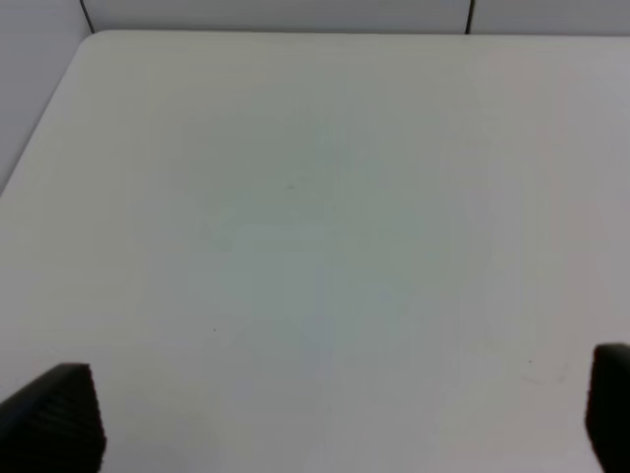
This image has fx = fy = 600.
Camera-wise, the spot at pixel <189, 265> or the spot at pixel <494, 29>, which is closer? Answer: spot at pixel <189, 265>
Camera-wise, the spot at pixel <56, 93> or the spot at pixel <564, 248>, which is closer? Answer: spot at pixel <564, 248>
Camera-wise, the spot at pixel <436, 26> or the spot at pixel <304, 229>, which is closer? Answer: spot at pixel <304, 229>
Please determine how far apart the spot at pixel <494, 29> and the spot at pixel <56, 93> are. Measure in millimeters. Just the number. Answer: 398
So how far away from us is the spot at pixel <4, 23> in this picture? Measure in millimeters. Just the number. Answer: 449
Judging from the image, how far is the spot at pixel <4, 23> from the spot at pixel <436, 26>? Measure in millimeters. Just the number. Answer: 364
